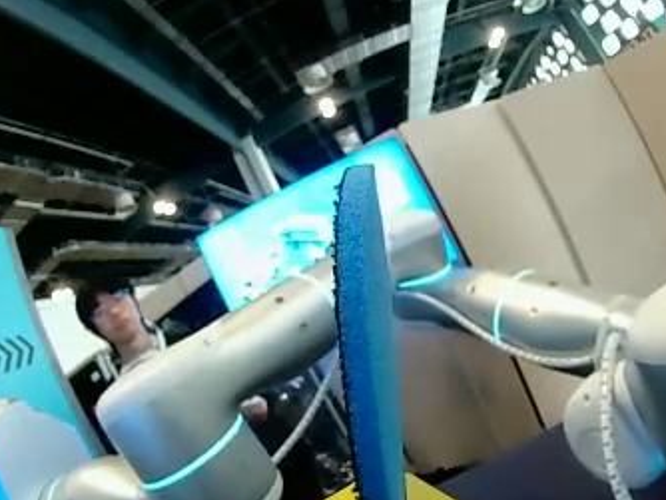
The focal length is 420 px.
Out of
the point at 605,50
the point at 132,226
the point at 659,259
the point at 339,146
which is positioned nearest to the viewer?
the point at 659,259

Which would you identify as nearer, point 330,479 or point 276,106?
point 330,479

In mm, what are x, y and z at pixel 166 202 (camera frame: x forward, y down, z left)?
(5902, -774, 2474)

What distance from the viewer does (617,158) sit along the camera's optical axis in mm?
2025

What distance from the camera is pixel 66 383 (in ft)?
6.912

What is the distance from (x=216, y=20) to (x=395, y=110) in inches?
140.76

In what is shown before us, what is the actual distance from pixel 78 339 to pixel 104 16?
2.929 m

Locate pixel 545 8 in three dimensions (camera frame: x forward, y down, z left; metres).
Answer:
(4.850, -3.700, -2.860)

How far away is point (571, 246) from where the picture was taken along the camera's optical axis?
204.7 centimetres

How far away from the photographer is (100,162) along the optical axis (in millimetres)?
4814

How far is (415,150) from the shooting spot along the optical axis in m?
1.953

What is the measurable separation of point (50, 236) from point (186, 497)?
20.249 feet

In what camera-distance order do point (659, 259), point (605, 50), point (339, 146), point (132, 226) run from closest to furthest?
point (659, 259), point (605, 50), point (132, 226), point (339, 146)

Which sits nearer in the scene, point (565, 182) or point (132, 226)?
point (565, 182)

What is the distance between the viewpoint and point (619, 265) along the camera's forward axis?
1.997 m

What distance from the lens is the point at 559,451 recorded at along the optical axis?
0.732 metres

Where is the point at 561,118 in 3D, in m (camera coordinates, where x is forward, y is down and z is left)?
(2.084, -0.812, -1.263)

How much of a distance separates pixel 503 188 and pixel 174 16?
3641mm

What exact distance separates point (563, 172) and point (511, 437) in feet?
4.886

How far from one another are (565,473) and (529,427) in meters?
1.402

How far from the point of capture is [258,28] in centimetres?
433.9

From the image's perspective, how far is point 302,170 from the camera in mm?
7071

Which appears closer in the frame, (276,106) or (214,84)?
(214,84)
